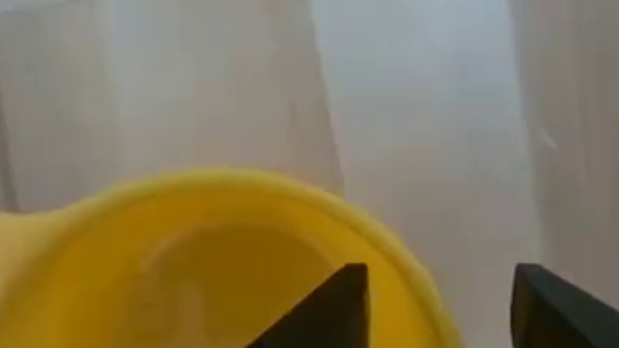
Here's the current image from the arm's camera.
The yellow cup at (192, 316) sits 5.3 centimetres from the gripper's fingertips.
